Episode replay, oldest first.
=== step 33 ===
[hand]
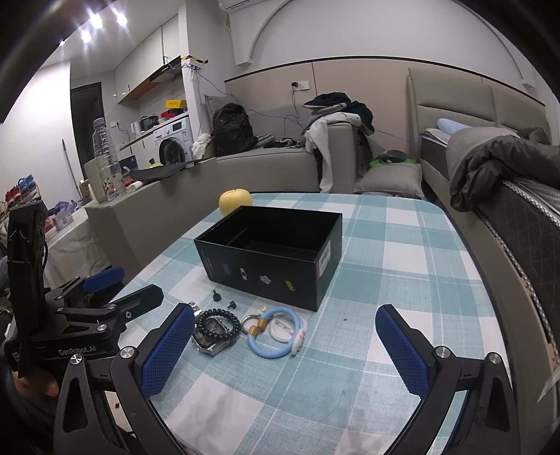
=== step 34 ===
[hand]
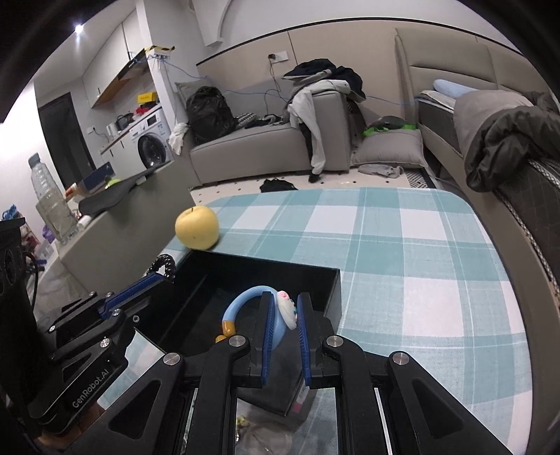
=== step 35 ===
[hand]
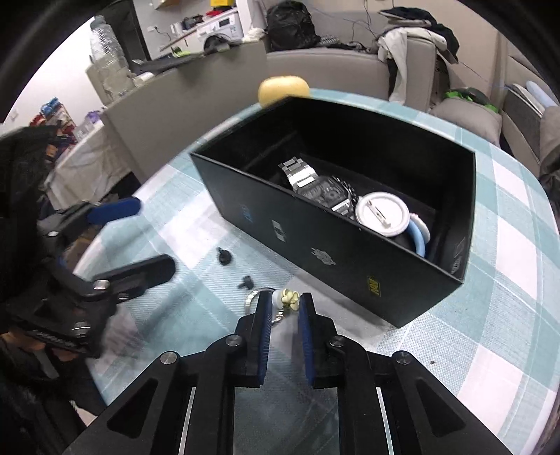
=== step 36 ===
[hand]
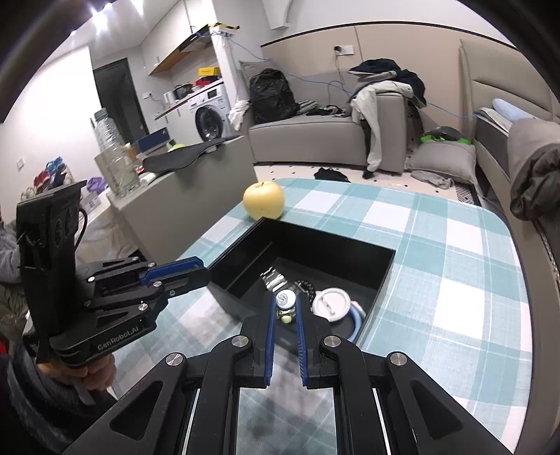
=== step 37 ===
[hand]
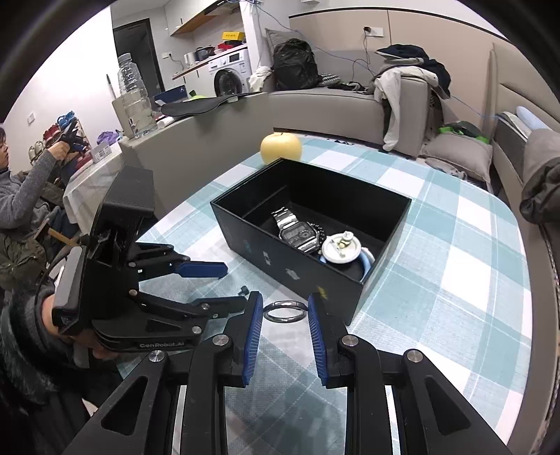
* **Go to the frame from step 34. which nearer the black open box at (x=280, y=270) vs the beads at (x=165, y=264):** the beads
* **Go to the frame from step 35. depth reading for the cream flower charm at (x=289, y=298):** 0.13 meters
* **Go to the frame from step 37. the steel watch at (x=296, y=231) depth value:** 0.24 meters
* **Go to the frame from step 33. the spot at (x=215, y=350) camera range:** 0.20 meters
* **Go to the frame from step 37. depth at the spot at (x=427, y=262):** 0.21 meters
